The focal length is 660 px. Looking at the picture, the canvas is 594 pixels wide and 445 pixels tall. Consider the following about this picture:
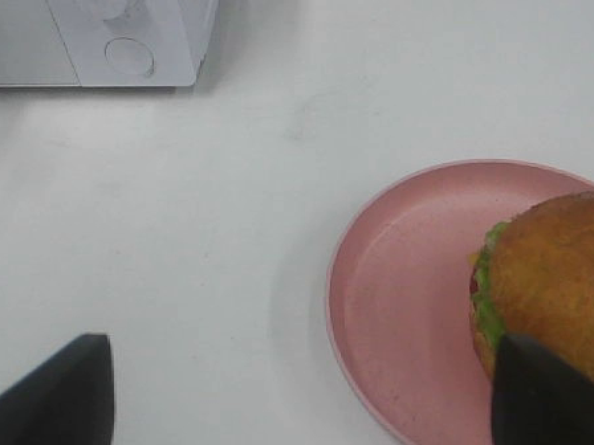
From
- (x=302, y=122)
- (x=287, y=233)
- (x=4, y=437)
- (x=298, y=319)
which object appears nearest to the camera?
(x=4, y=437)

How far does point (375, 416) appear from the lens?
345mm

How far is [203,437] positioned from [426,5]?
435 millimetres

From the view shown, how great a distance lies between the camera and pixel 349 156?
1.604ft

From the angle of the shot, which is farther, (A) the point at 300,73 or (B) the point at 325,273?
(A) the point at 300,73

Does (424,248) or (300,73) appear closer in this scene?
(424,248)

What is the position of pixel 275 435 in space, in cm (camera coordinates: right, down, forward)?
(-1.2, 11.4, 35.8)

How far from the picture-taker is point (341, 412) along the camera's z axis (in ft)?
1.194

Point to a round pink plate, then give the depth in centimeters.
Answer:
(411,311), 39.7 centimeters

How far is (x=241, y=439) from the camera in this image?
35.8cm

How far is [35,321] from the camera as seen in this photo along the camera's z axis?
0.413 meters

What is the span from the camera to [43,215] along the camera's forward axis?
469 millimetres

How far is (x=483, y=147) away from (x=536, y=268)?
7.51 inches

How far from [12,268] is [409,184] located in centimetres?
26.5

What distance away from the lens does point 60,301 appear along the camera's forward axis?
1.383 ft

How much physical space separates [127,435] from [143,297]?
8.8 cm

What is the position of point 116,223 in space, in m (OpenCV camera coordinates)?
(-0.125, 0.000, 0.460)

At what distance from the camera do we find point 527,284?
1.035 feet
